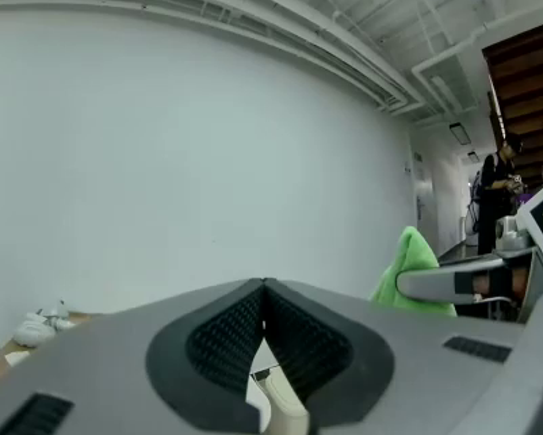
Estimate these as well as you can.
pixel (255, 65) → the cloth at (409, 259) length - 1.75 metres
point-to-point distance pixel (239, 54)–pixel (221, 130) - 0.72 metres
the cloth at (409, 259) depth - 0.18 metres
